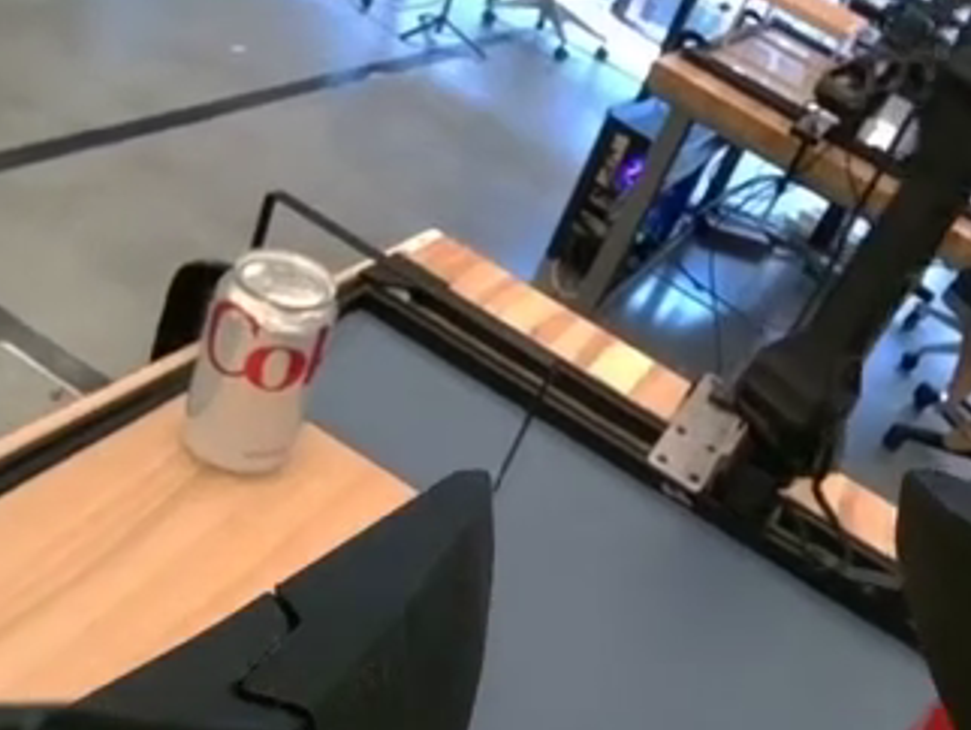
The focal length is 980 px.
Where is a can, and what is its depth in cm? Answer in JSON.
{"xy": [272, 309], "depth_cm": 53.3}
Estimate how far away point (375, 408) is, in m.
0.760
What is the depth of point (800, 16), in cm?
258.7
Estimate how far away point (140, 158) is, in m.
2.625
